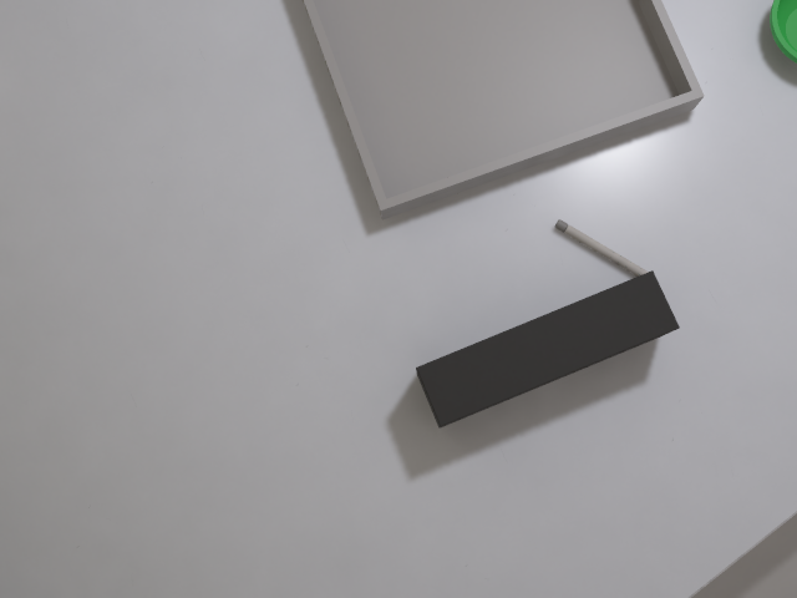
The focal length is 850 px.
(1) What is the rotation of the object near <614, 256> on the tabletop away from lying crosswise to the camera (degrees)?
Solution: 32
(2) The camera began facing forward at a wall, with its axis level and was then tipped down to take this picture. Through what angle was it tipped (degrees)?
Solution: 80
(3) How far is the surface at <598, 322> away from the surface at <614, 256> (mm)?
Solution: 78
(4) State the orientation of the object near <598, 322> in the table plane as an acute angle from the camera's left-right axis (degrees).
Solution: 22
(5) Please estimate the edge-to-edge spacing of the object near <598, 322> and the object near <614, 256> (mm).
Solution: 5
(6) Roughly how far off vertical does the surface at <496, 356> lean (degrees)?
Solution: 90
